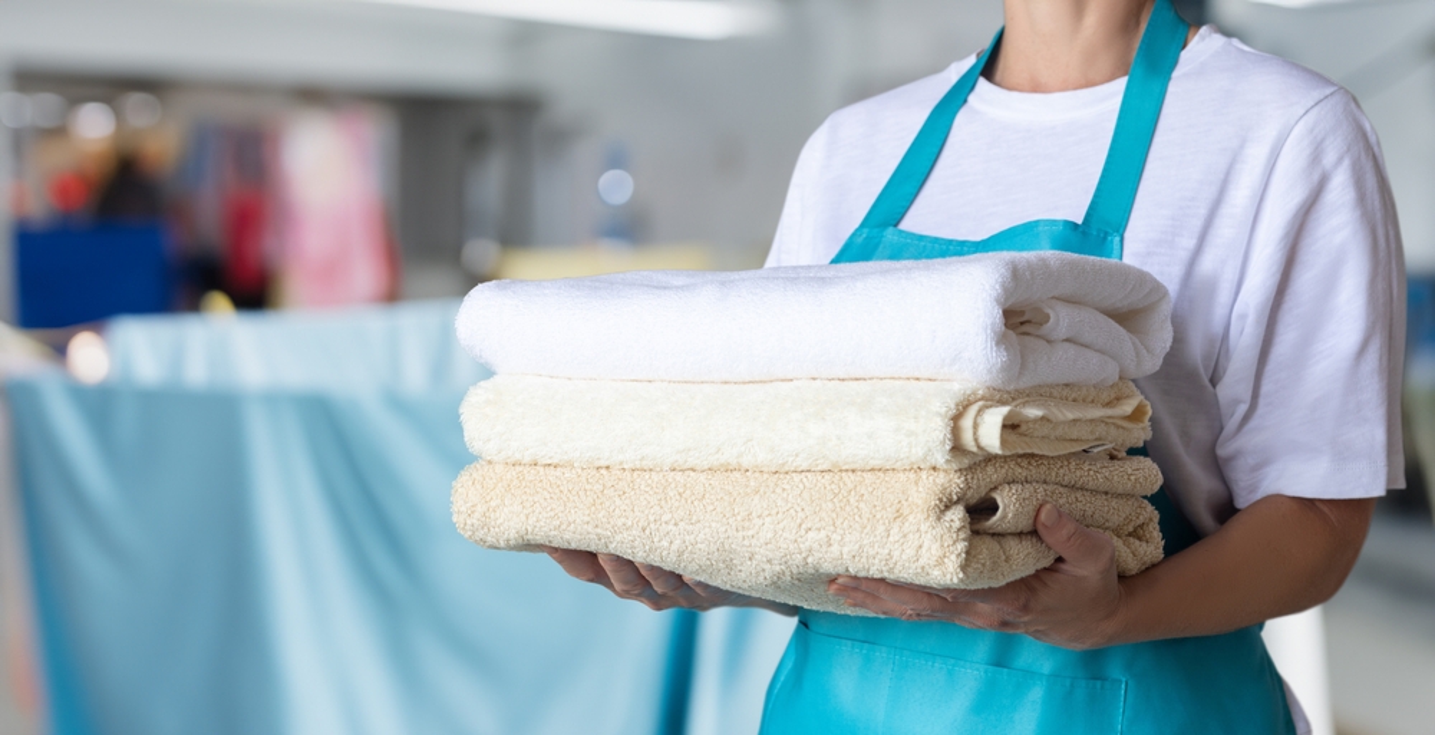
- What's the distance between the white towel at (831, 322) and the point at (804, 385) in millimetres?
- 47 mm
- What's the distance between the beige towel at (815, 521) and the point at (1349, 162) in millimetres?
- 432 mm
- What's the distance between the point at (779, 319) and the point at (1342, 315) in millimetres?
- 385 mm
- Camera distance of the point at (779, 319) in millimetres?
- 1018 mm
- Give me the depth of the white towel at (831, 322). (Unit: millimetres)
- 1005 mm
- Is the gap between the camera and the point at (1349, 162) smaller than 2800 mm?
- Yep
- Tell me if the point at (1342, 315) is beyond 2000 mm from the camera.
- Nope
